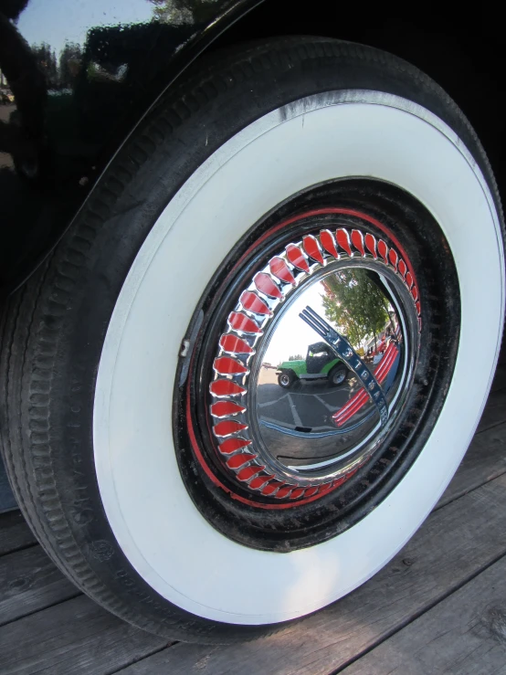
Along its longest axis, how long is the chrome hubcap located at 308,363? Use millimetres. It comes to about 253 millimetres.
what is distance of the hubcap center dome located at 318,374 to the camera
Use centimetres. The camera is 72.6 centimetres from the hubcap center dome located at 318,374.
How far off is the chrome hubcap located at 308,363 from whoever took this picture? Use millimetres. The camera is 714 millimetres from the chrome hubcap located at 308,363.
